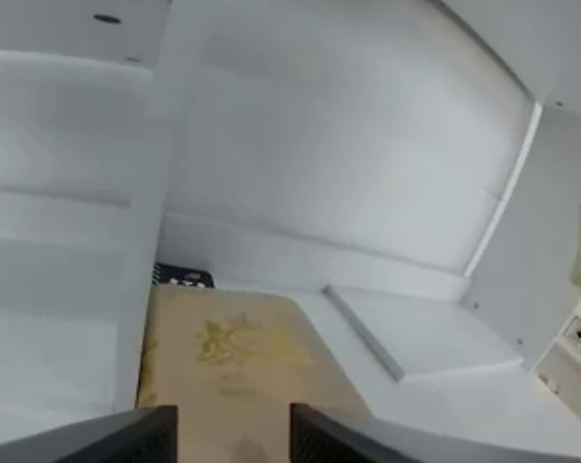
Prompt: Is the surface at (x=331, y=196) located more distant from the camera compared to the surface at (x=260, y=304)? (Y/N)
Response: Y

Prompt: Depth of the surface at (x=126, y=189) from the viewer? Answer in metres.
Response: 0.339

Prompt: Where along the depth axis is the surface at (x=420, y=396), counting from the camera? Answer in metres.
Response: 0.300

Prompt: what is distance of the surface at (x=356, y=385) to the camera
Answer in metres.
Response: 0.288

Prompt: How much distance separates the camera from the surface at (x=329, y=442)? Answer in metres.
Response: 0.080

Prompt: depth from camera for the surface at (x=187, y=20)
Answer in metres.
Response: 0.097

Prompt: What's the spatial distance between the surface at (x=329, y=442) and the surface at (x=331, y=196)? Answer in metres.
Response: 0.400

